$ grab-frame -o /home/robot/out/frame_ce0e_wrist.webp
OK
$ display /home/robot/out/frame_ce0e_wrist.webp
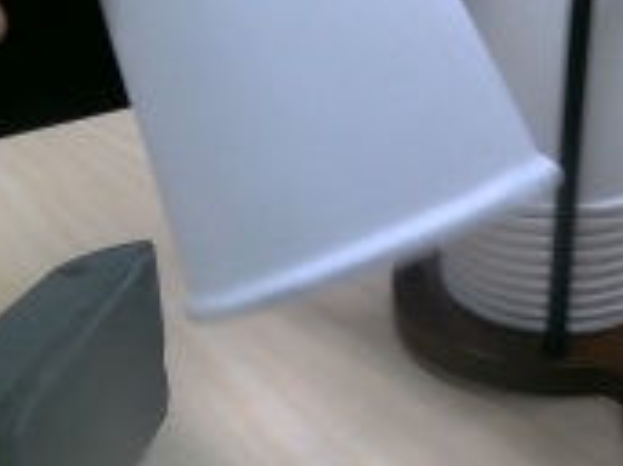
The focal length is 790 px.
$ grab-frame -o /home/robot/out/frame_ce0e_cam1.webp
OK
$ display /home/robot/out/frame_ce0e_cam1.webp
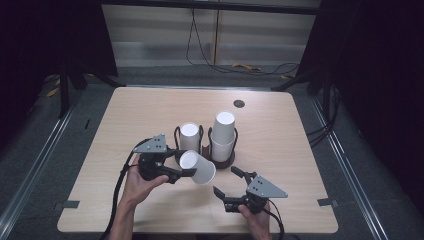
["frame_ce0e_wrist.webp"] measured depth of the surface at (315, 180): 12.3 centimeters
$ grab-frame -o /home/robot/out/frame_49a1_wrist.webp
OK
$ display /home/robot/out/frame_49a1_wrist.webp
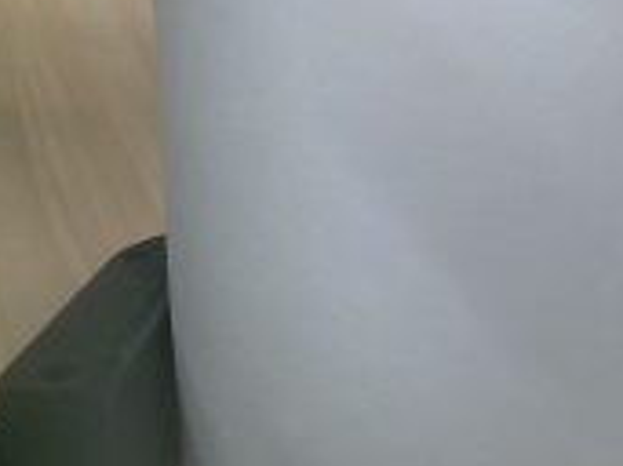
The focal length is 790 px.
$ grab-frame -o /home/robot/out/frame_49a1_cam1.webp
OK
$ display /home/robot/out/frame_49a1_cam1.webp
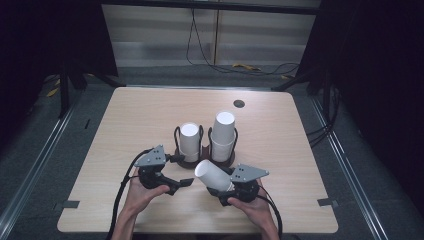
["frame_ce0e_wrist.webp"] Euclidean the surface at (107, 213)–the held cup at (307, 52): 28.6 centimeters
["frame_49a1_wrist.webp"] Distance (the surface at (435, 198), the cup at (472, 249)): 0.5 centimeters
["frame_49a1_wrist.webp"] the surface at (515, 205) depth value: 6.1 centimeters
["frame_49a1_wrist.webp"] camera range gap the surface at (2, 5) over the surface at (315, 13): 25.5 centimeters
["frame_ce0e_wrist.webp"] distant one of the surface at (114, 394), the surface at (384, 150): the surface at (384, 150)
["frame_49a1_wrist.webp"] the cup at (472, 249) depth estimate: 6.1 centimeters
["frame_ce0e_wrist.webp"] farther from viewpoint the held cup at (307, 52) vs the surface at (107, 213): the surface at (107, 213)
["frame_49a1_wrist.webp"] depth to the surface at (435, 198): 6.2 centimeters
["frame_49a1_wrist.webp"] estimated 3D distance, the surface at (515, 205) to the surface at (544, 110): 0.8 centimeters
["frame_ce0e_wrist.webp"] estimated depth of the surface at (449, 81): 12.5 centimeters
